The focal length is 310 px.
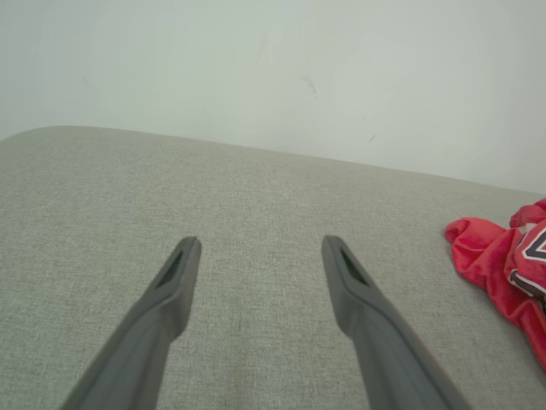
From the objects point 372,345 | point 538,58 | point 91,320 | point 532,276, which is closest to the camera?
point 372,345

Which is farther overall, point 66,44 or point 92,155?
point 66,44

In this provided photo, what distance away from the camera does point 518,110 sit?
26.71 inches

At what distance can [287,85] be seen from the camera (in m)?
0.60

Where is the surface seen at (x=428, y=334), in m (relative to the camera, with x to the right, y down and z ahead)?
(0.108, 0.090, 0.220)

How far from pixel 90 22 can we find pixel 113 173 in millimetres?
387

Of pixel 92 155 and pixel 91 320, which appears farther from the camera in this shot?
pixel 92 155

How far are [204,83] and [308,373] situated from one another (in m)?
0.55

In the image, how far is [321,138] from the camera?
66.7cm

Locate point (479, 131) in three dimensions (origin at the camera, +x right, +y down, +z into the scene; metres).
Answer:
(0.455, -0.162, 0.696)

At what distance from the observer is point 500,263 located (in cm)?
25.9

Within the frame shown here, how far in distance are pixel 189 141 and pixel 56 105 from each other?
1.190 feet

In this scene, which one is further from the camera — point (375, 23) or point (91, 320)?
point (375, 23)

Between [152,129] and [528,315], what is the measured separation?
24.95 inches

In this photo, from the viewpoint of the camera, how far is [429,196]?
0.41m

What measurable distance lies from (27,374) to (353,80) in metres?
0.64

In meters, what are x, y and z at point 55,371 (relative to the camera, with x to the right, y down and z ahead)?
(-0.114, 0.088, 0.152)

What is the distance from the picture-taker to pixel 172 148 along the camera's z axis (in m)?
0.40

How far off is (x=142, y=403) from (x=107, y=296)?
156 mm

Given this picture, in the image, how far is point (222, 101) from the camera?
604mm

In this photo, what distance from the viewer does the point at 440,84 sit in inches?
24.91

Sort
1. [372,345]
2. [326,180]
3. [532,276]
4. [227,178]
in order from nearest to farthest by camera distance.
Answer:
[372,345] < [532,276] < [227,178] < [326,180]

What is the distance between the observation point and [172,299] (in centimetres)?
7.5
